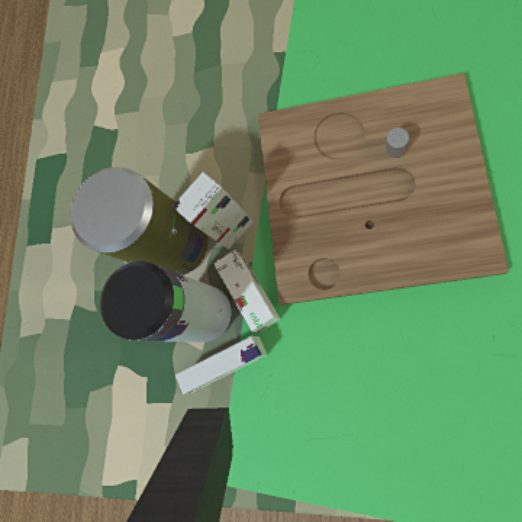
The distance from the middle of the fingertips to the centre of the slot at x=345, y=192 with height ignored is 0.157 m.
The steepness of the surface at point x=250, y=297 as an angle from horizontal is 1°.
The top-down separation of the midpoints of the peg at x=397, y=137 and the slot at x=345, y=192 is 0.062 m.
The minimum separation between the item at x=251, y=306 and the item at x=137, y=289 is 0.009 m.
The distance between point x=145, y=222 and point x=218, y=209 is 0.062 m.
